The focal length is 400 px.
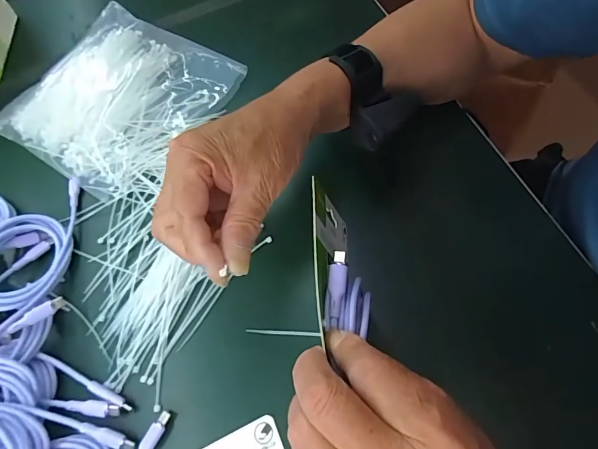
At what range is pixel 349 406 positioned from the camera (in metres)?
0.186

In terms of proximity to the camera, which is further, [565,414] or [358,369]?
[565,414]

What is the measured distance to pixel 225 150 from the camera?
25.1 centimetres

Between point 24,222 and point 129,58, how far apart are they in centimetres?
20.4

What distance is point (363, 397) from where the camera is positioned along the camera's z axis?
0.633 ft

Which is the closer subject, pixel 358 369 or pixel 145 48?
pixel 358 369

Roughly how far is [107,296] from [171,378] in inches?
3.64

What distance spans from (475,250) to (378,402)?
0.244 metres

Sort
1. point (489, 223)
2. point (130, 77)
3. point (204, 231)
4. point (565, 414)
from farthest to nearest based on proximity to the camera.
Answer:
point (130, 77) > point (489, 223) > point (565, 414) > point (204, 231)

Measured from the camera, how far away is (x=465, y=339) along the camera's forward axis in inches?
14.41

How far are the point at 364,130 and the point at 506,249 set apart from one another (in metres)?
0.190

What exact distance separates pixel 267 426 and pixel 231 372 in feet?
0.154

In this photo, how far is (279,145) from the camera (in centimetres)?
26.2

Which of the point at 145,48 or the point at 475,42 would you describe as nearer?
the point at 475,42

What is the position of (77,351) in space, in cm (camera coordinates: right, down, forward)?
(-19.0, 10.6, 36.9)

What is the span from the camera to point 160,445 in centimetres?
31.9

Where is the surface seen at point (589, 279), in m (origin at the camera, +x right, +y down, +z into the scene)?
(0.253, 0.047, 0.349)

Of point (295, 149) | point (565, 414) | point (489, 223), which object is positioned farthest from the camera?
point (489, 223)

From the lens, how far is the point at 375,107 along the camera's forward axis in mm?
305

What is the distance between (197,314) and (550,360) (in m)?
0.293

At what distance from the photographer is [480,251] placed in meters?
0.385

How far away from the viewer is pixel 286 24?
48.2cm

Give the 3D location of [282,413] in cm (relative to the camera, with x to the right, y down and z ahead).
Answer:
(-1.1, 13.7, 31.6)
